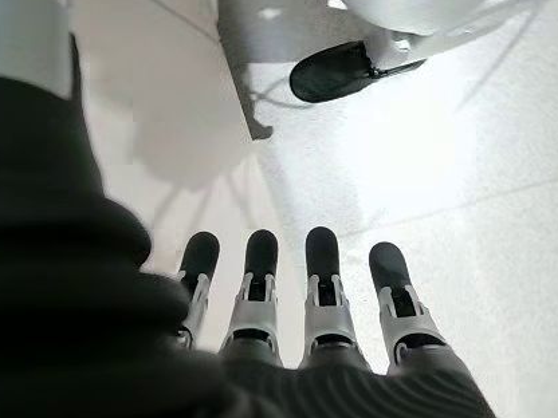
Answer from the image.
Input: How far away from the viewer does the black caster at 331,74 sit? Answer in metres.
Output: It's roughly 0.511 metres from the lens.
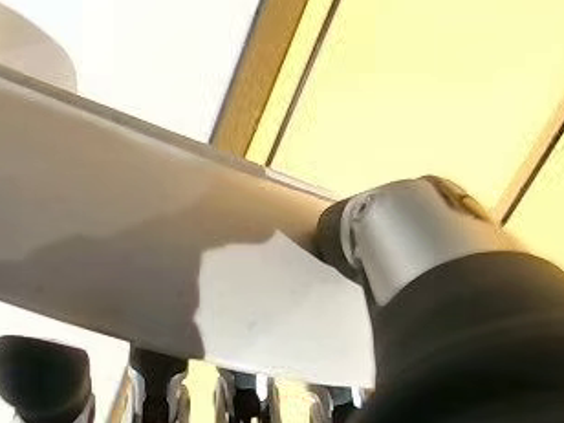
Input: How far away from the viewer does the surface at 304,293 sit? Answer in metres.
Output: It's roughly 0.112 metres from the lens.
